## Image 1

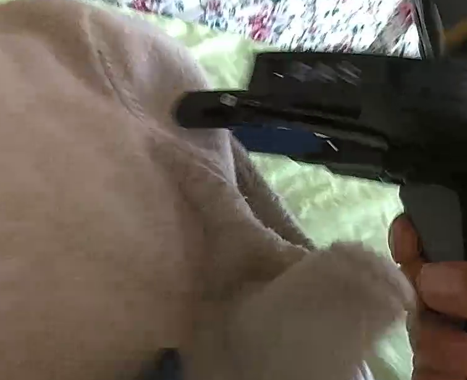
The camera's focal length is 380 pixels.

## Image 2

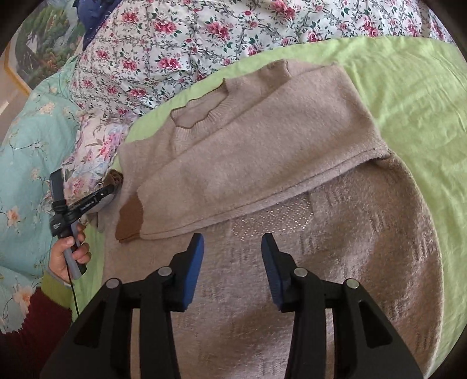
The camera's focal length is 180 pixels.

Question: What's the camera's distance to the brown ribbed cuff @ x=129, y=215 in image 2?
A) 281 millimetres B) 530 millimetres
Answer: A

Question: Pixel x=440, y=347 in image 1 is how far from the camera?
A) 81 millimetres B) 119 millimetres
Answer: B

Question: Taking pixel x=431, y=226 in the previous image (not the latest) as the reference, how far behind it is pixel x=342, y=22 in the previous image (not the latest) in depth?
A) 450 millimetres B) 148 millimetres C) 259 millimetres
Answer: A

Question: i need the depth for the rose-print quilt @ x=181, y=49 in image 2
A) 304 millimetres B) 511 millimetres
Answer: A

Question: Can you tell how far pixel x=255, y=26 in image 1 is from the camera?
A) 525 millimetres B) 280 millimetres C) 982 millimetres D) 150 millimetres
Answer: A

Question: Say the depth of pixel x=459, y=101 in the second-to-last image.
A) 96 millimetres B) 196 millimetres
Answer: A

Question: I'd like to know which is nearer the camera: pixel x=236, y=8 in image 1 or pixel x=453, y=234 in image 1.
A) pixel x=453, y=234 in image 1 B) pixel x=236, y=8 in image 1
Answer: A

